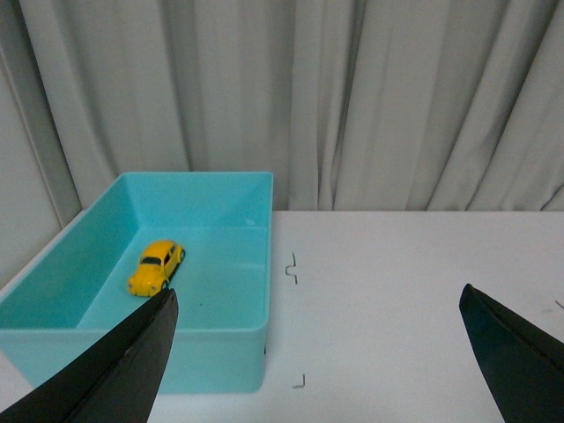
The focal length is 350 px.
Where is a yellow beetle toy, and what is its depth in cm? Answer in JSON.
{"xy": [156, 267], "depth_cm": 44.4}
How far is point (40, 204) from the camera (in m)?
0.544
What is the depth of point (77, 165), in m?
0.553
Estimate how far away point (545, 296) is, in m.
0.475
